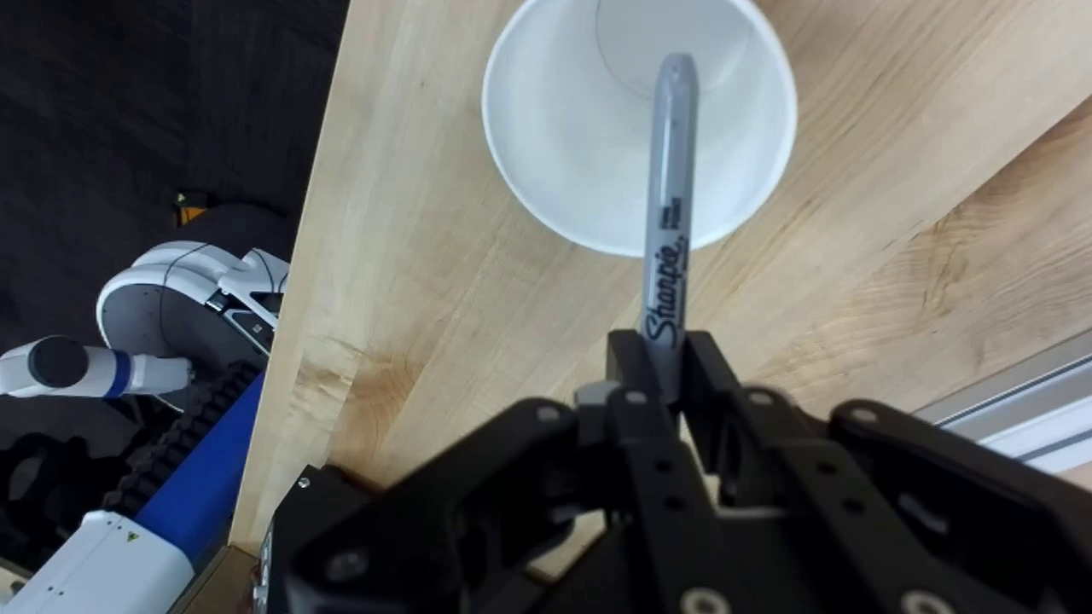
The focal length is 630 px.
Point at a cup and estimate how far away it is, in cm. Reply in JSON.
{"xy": [574, 184], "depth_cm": 21.4}
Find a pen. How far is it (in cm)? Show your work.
Pixel: (676, 82)
Endpoints: (646, 227), (690, 229)
Apparent size = sqrt((690 - 646)^2 + (229 - 227)^2) = 44 px
Real size ≈ 1.1 cm
Depth = focal length * real size / apparent size = 630 * 1.1 / 44 = 15.8 cm
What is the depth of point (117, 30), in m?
1.493
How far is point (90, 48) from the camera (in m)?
1.550
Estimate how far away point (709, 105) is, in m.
0.257
